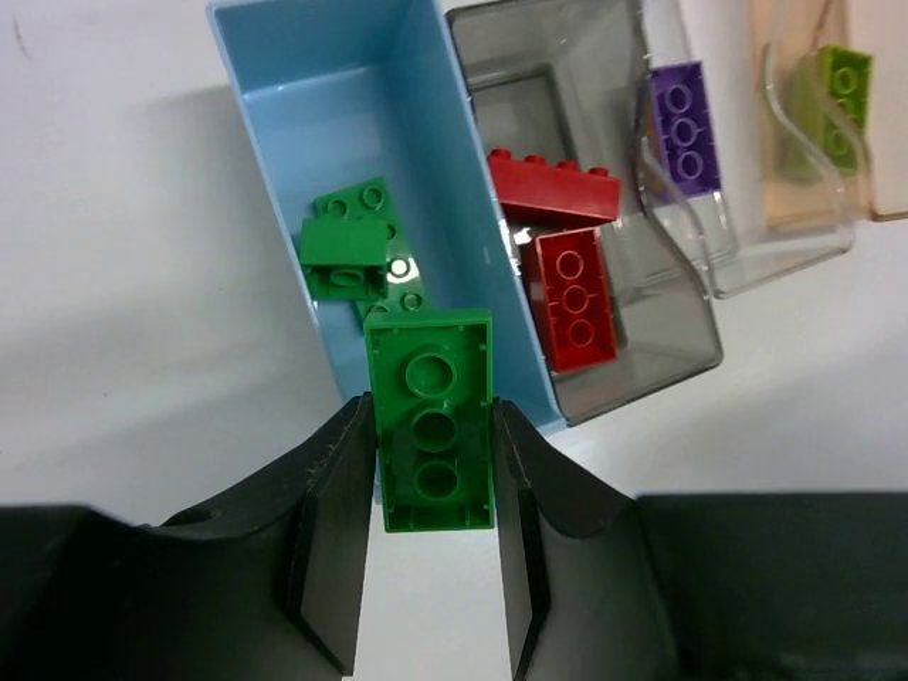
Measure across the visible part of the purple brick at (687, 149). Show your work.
Actual size ~ 6.2 cm
Endpoints: (673, 66), (696, 195)
Size in the image = sqrt((696 - 673)**2 + (195 - 66)**2) = 131 px
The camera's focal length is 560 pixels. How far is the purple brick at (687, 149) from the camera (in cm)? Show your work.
Distance from the camera = focal length * actual size / size in the image = 560 * 6.2 / 131 = 26.5 cm
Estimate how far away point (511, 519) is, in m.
0.101
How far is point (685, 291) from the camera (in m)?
0.240
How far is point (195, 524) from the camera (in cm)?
6.7
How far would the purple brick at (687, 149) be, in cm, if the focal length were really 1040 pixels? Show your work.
Distance from the camera = focal length * actual size / size in the image = 1040 * 6.2 / 131 = 49.2 cm
